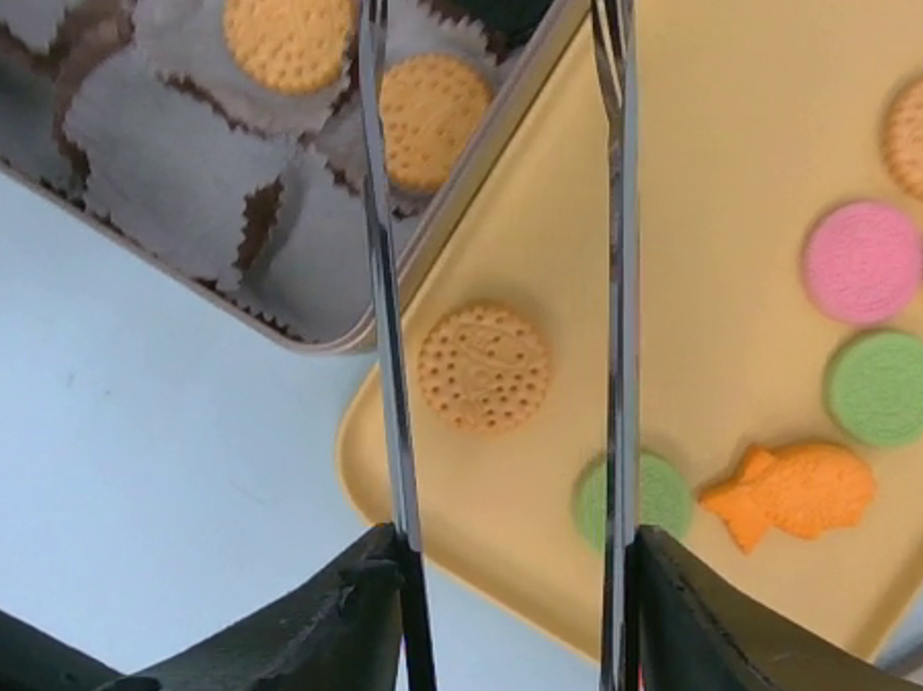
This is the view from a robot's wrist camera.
If a wiper moved rightward across the whole photo, which would it pass later, the green cookie at (663, 491) or the fish-shaped orange cookie at (813, 486)?
The fish-shaped orange cookie
Is it accurate to tell a viewer of this photo that the fish-shaped orange cookie at (813, 486) sits on the left side of the green cookie at (663, 491)?
No
